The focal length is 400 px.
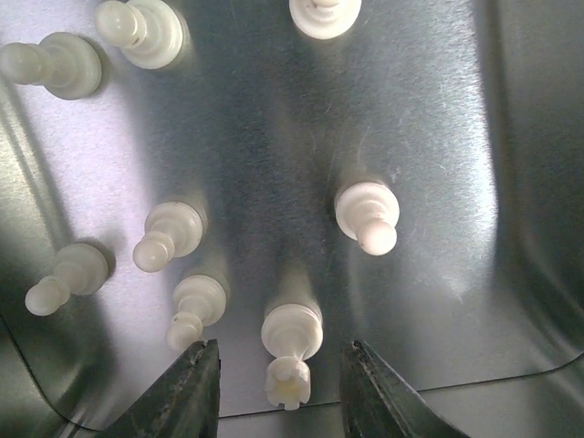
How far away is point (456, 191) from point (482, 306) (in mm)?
35

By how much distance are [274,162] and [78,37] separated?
0.185ft

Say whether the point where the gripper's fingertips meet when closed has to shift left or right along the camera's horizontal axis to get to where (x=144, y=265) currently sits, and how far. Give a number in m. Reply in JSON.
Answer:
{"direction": "left", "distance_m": 0.031}

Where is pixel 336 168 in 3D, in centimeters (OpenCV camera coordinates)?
(1.1, -1.3, 10.3)

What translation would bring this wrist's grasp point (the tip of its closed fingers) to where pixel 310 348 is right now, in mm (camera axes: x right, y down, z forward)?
(8, 0, 9)

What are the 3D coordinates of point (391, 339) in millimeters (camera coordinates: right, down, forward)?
(29, 36, 119)

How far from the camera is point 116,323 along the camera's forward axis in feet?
0.400

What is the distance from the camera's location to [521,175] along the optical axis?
0.333 feet

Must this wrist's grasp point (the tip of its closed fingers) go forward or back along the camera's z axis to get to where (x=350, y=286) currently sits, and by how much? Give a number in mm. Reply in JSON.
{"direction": "forward", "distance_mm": 18}

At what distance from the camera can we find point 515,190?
103 millimetres

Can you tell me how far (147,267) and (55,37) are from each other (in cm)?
5.8

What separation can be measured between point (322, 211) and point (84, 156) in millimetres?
66

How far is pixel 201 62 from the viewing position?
95mm

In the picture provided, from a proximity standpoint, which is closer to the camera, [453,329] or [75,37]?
[75,37]

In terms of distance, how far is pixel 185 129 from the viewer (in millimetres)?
101

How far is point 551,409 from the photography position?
12.4cm

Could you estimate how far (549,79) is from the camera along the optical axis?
0.094 meters

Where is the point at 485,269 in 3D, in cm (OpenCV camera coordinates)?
(5.3, 1.4, 11.0)

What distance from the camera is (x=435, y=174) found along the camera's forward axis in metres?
0.102

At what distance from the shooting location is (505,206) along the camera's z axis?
0.342ft

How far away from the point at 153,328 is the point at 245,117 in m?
0.071

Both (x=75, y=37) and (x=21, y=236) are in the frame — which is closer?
(x=75, y=37)

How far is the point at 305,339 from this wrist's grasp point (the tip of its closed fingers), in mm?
11

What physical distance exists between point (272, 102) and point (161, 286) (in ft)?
0.207
